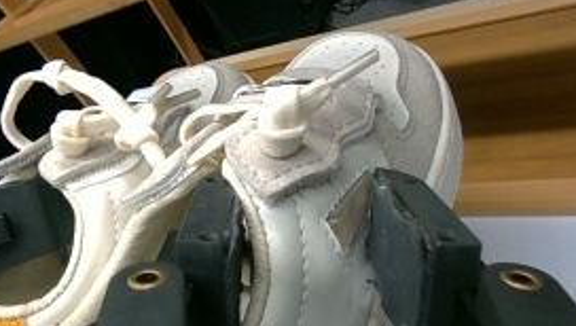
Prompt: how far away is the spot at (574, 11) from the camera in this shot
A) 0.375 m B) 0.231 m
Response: A) 0.375 m

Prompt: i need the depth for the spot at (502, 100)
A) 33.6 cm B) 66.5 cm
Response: A) 33.6 cm

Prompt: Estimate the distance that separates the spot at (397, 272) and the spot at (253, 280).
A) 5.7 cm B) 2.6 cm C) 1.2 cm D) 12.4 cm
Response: B) 2.6 cm

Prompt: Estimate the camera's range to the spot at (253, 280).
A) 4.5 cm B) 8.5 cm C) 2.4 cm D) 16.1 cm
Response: B) 8.5 cm

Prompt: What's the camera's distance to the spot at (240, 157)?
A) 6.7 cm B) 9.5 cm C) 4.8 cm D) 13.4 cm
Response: B) 9.5 cm

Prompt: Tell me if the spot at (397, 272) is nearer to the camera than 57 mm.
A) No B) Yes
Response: A) No

